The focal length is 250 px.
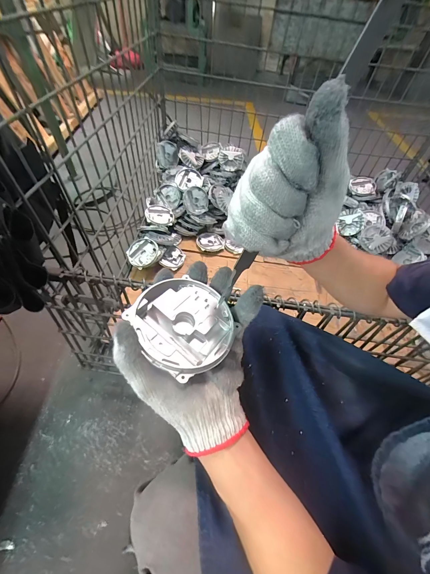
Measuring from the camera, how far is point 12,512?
61.2 centimetres

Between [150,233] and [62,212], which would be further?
[150,233]

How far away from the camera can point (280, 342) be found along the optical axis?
0.38m

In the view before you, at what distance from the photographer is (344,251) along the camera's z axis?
31.6 centimetres

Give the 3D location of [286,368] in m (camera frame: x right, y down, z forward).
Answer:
(0.105, 0.118, 0.365)

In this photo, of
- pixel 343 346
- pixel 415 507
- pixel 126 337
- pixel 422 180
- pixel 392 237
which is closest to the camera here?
pixel 126 337

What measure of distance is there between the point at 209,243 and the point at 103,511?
2.850ft

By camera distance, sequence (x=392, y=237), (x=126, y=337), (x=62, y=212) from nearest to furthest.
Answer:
1. (x=126, y=337)
2. (x=62, y=212)
3. (x=392, y=237)

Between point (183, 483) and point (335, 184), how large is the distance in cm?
34.5

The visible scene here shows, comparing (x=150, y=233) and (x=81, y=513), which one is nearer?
(x=81, y=513)

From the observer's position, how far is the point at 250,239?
21.6cm

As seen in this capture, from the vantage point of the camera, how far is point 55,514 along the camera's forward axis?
61.0cm

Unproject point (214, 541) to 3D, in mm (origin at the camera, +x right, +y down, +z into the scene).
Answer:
(-1, 257, 254)

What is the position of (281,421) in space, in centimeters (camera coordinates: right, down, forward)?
(9.2, 18.6, 34.7)

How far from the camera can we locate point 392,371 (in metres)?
0.41

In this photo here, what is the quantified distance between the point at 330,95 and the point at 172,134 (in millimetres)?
1178

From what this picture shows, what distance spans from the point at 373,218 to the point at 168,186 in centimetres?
83.9

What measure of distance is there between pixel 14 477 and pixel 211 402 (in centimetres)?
75.7

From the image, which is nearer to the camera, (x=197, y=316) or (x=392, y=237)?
(x=197, y=316)

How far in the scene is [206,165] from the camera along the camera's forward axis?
119.1 cm

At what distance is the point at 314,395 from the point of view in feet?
1.12

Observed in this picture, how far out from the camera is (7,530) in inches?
23.22

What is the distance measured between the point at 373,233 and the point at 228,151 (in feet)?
2.30
